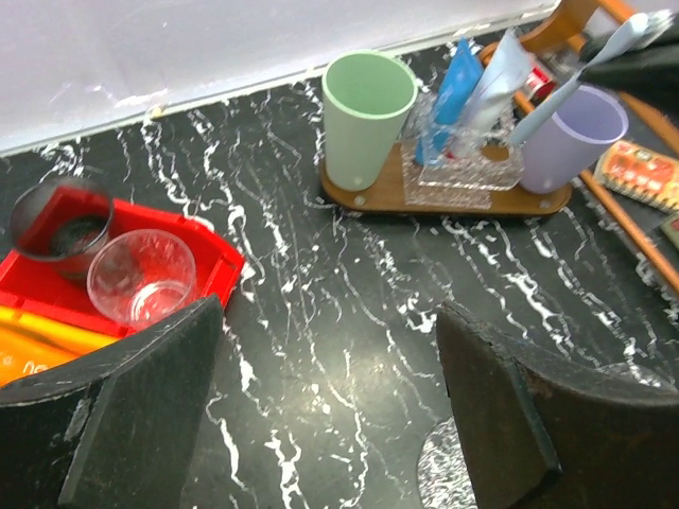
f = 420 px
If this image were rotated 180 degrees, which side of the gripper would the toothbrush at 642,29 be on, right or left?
Left

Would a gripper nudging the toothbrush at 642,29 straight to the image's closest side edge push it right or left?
Right

